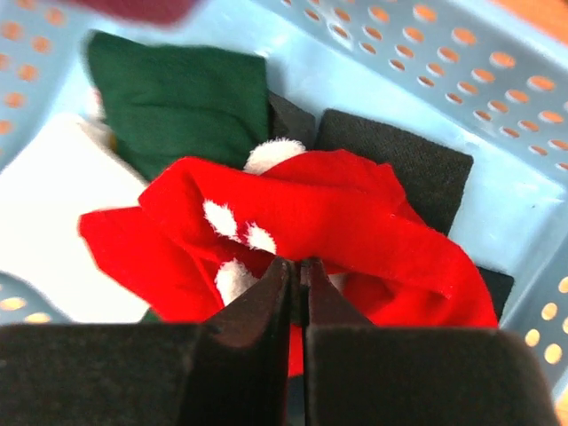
How far does pixel (177,316) lie from the point of view of this shot?
1) 2in
2) 6in
3) 3in
2
In terms of depth, which comes first from the camera: pixel (42,86) or pixel (523,46)?
1) pixel (523,46)
2) pixel (42,86)
1
I'd like the distance from the camera to pixel (550,241).
1) 7in
2) 1in
3) 4in
4) 2in
1
What's the depth to pixel (341,130)?
1) 44in
2) 13in
3) 24in
4) 7in
4
how far apart pixel (177,316) and pixel (523,46)
1) 12in
2) 6in
2
Checking: how far is pixel (16,203) from my camera right now?
1) 8in
2) 11in
3) 21in
4) 15in
1
